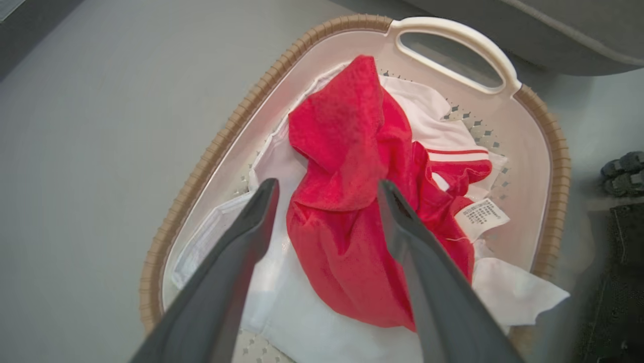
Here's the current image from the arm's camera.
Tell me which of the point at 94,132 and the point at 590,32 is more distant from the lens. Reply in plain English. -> Farther: the point at 94,132
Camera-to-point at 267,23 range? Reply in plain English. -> The camera is 37.7 cm from the point at 267,23.
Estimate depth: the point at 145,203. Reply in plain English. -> It's about 29.1 cm away.
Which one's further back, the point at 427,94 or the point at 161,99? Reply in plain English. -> The point at 161,99 is farther.
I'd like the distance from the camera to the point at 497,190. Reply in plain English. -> Maybe 21.7 cm.
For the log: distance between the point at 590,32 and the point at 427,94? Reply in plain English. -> I get 18.0 cm.
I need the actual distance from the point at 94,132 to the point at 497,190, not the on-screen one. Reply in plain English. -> My estimate is 47.2 cm.
